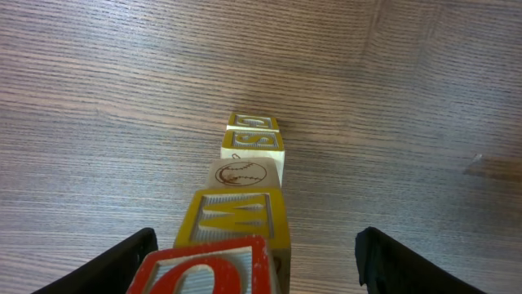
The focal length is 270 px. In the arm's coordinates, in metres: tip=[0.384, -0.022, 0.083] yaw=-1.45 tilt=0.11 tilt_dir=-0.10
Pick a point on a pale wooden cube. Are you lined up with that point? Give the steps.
Pale wooden cube: pixel (243, 122)
Going straight down, the gripper lands at: (257, 149)
Offset right in the image ~ -0.008 m
Offset up in the image ~ 0.023 m
Image right, in the arm's axes = (cos(yaw), sin(yaw)) = (cos(-1.45), sin(-1.45)) = (0.121, -0.993)
Image up, in the arm's axes = (-sin(yaw), cos(yaw)) = (0.993, 0.121)
Move = offset right * image right + offset up * image up = -0.008 * (0.121, -0.993) + 0.023 * (0.993, 0.121) = (0.022, 0.011) m
Goal = tip + move = (0.384, -0.022) + (0.022, 0.011) = (0.406, -0.011) m
Length of the move = sqrt(0.022**2 + 0.011**2) = 0.025 m
Lined up (within 0.02 m)? 0.025 >= 0.02, so no
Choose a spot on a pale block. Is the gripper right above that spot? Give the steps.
Pale block: pixel (247, 144)
Going straight down, the gripper lands at: (257, 149)
Offset right in the image ~ -0.005 m
Offset up in the image ~ 0.022 m
Image right, in the arm's axes = (cos(yaw), sin(yaw)) = (cos(-1.45), sin(-1.45)) = (0.121, -0.993)
Image up, in the arm's axes = (-sin(yaw), cos(yaw)) = (0.993, 0.121)
Move = offset right * image right + offset up * image up = -0.005 * (0.121, -0.993) + 0.022 * (0.993, 0.121) = (0.021, 0.008) m
Goal = tip + move = (0.384, -0.022) + (0.021, 0.008) = (0.405, -0.014) m
Length of the move = sqrt(0.021**2 + 0.008**2) = 0.022 m
Lined up (within 0.02 m)? 0.022 >= 0.02, so no
